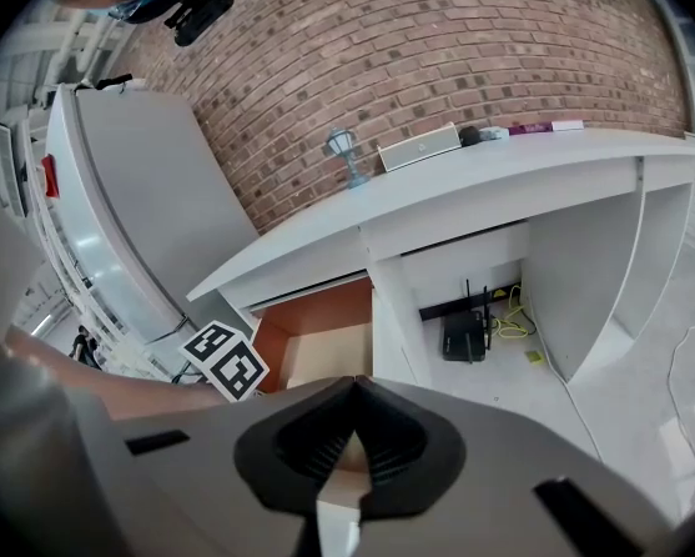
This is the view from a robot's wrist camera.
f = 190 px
### Compared with the white box near (421, 149), is the spot at pixel (493, 247) farther from the camera?
yes

### Compared with the small lamp near (341, 142), is the spot at pixel (446, 271) farther from the camera?
yes

### Compared with the spot at pixel (328, 247), is the spot at pixel (456, 354) farther from the camera?
yes

### Compared with the spot at pixel (207, 289), is the spot at pixel (392, 402) farther from the camera?
no

### Give me the range from the camera to the spot at pixel (493, 149). Use a full sentence.
From the lens, the spot at pixel (493, 149) is about 0.246 m away.

### Distance of the spot at pixel (456, 354) relative to the white box near (421, 149)? Use a full sentence.
distance from the white box near (421, 149) to the spot at pixel (456, 354) is roughly 0.765 m

### Let me check the distance from the small lamp near (341, 142) to the spot at pixel (328, 247). Use a full sentence.
A straight line from the small lamp near (341, 142) to the spot at pixel (328, 247) would be 0.409 m long.

